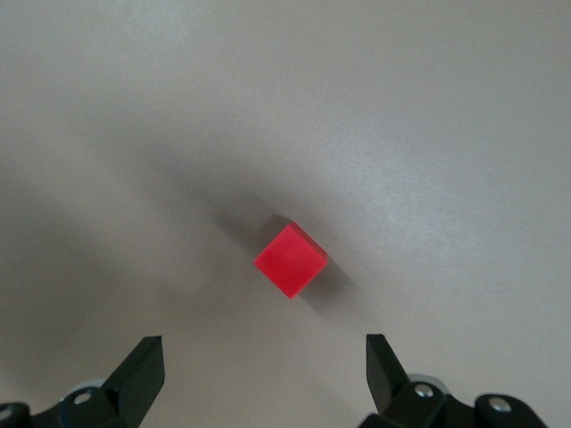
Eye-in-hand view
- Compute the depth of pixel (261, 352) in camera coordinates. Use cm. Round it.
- around 27 centimetres
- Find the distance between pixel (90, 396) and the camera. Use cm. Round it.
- around 10 centimetres
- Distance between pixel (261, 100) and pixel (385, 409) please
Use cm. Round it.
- around 22 centimetres
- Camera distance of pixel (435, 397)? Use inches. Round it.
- around 4 inches
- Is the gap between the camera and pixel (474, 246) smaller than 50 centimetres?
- yes
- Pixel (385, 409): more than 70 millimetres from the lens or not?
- yes
